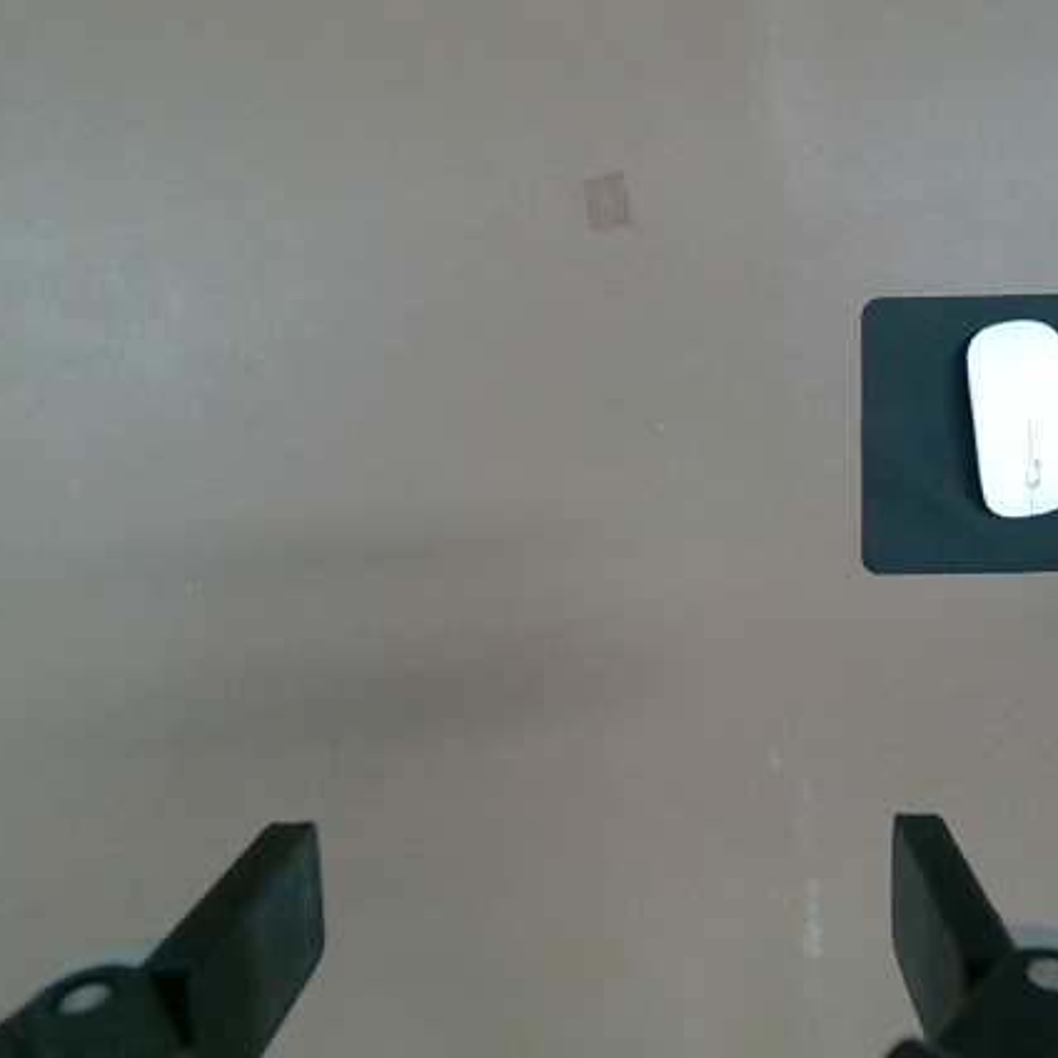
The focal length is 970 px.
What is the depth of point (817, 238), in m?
0.55
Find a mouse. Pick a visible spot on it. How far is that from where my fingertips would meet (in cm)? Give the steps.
Where the fingertips would meet: at (610, 835), depth ≈ 16.4 cm
Mouse: at (1021, 373), depth ≈ 54.6 cm
Ahead = object depth - fingertip depth = 54.6 - 16.4 = 38.2 cm
Right of the fingertips ≈ 20.8 cm
Down from the fingertips ≈ -11.7 cm
Straight-line distance = √(ahead² + right² + down²) = √(38.2² + 20.8² + (-11.7)²) = 45.0 cm
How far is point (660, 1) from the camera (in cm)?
53.6
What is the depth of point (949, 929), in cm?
11.6
